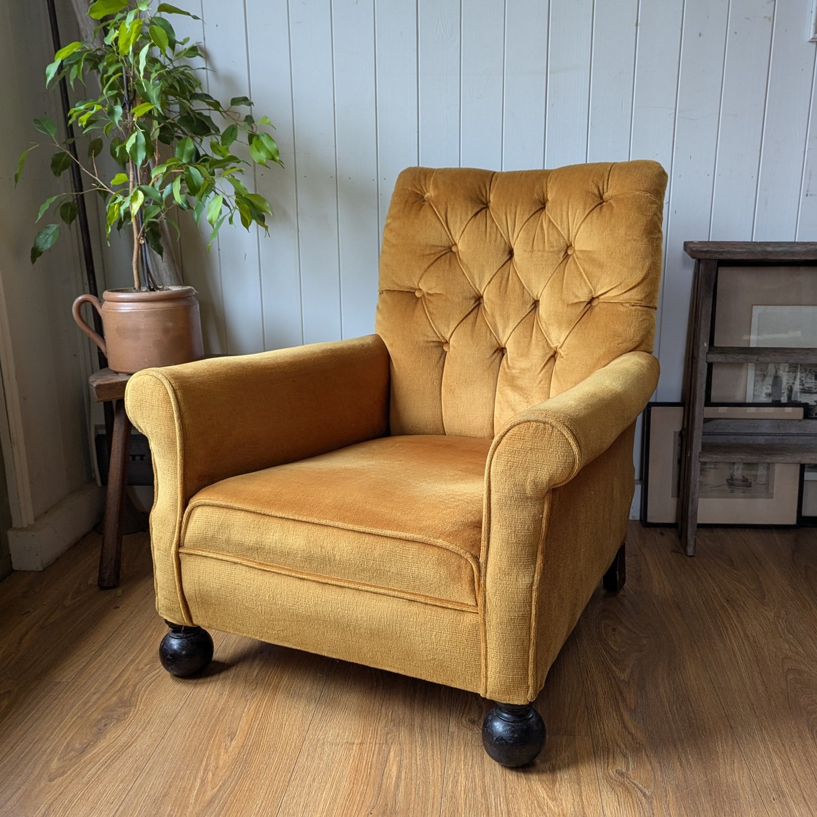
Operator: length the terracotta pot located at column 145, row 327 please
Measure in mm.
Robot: I'd guess 248 mm.
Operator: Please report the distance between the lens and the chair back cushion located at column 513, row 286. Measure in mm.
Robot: The camera is 2295 mm from the chair back cushion located at column 513, row 286.
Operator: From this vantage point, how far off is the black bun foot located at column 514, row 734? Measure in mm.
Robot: The depth is 1785 mm.
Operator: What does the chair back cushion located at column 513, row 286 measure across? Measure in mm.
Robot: Just about 499 mm.
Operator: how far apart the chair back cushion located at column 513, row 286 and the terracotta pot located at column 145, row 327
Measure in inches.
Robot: It's about 28.3 in.
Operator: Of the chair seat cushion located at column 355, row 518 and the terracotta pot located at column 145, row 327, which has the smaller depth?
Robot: The closer one is the chair seat cushion.
